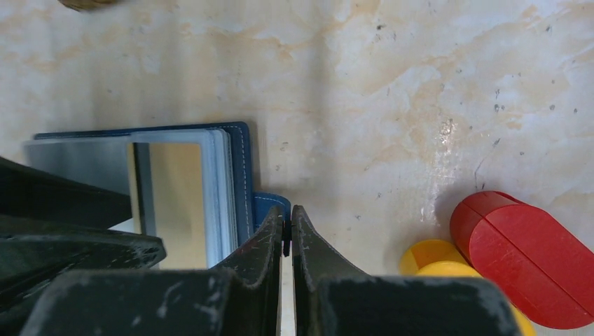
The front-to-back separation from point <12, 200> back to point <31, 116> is 0.059 m.
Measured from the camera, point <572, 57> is 0.145 m away.
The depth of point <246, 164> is 0.179 m.
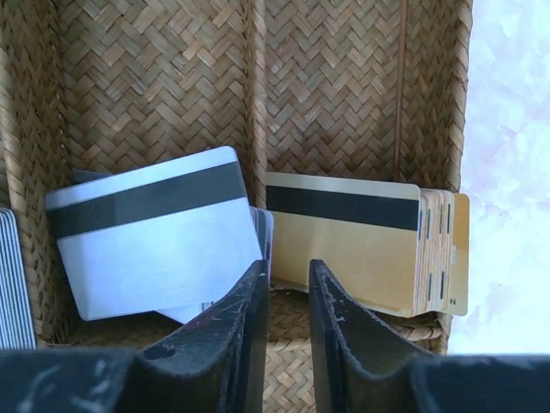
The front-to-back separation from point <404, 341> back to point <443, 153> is 0.103 m.
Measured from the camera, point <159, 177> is 0.164 m away.
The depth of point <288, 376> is 0.249 m.
